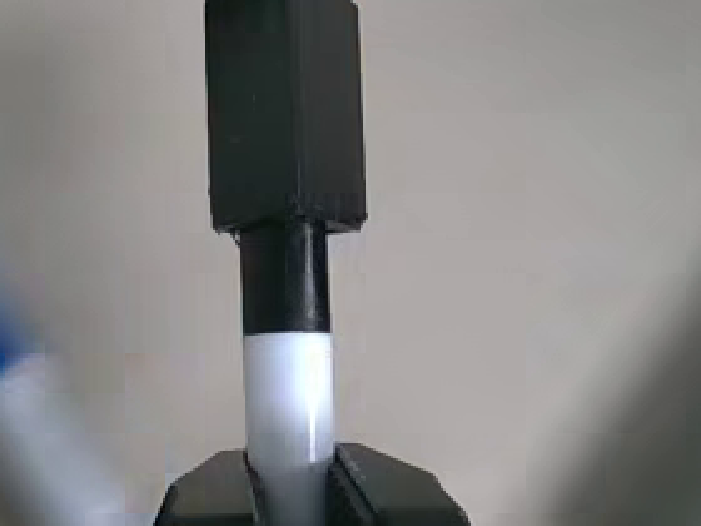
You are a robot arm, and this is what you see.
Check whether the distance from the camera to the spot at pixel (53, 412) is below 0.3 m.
Yes
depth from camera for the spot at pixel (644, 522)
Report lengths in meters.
0.189 m
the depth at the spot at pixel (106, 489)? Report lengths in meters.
0.153 m
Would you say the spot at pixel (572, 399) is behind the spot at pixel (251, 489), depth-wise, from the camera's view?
Yes
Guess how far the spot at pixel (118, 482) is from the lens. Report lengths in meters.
0.159 m
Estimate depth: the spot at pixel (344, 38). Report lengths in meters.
0.108 m
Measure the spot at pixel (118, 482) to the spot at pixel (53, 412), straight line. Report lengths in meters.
0.017 m
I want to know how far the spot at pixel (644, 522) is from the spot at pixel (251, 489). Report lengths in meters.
0.126 m
